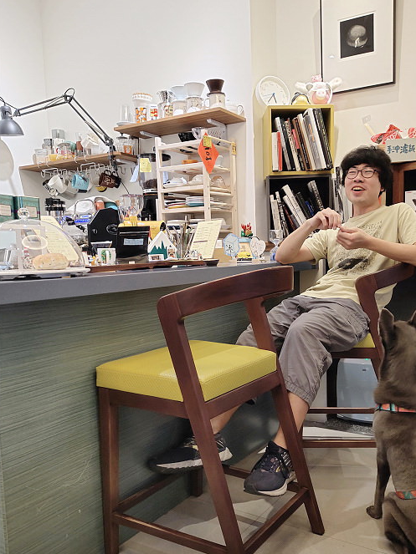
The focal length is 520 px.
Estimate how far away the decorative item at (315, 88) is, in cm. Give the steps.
Endpoints: (295, 85), (339, 87)
True size: about 24.2 cm
Size in pixels = sqrt((339 - 295)^2 + (87 - 85)^2) = 44 px
Depth = focal length * true size / size in pixels = 520 * 24.2 / 44 = 286.0 cm
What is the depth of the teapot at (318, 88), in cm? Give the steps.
Endpoints: (296, 83), (340, 85)
True size: about 24.6 cm
Size in pixels = sqrt((340 - 296)^2 + (85 - 83)^2) = 44 px
Depth = focal length * true size / size in pixels = 520 * 24.6 / 44 = 290.7 cm
